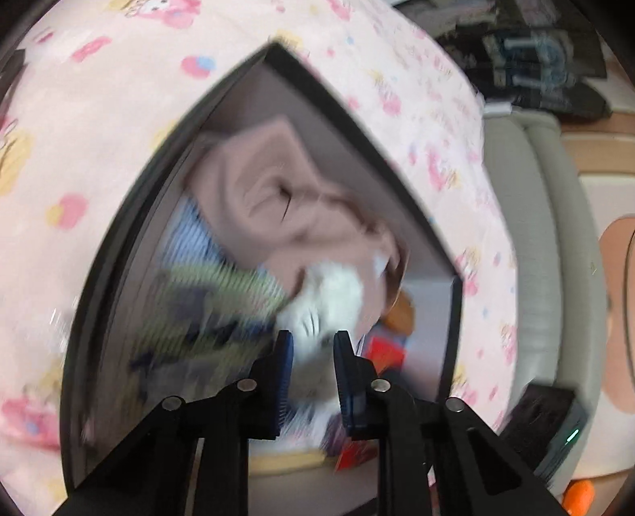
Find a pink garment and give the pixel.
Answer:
(276, 199)

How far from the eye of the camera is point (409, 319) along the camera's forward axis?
1.016 ft

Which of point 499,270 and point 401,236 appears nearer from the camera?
point 401,236

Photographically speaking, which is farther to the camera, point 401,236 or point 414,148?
point 414,148

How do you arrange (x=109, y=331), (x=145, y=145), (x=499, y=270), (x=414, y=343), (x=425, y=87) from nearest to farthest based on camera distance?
(x=109, y=331)
(x=145, y=145)
(x=414, y=343)
(x=499, y=270)
(x=425, y=87)

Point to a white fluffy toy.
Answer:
(328,296)

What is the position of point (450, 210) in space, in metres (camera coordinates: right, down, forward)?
(0.248, -0.091, 0.413)

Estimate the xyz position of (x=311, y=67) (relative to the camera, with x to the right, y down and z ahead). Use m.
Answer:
(-0.006, -0.249, 0.255)

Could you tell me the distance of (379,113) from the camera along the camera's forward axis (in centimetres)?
34.2

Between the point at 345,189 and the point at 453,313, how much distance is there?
21.4 cm

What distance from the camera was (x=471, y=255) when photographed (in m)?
0.426

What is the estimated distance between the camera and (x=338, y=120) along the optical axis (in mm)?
156

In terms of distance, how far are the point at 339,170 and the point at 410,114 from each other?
0.355m

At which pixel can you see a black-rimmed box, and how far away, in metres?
[356,138], 0.169 metres

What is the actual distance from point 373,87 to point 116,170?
0.390 m

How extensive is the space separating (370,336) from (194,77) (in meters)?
0.305

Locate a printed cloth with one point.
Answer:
(211, 304)

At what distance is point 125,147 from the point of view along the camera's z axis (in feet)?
0.394

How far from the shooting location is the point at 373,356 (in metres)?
0.248

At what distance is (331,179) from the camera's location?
20.3 centimetres

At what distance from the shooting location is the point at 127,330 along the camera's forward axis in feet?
0.388
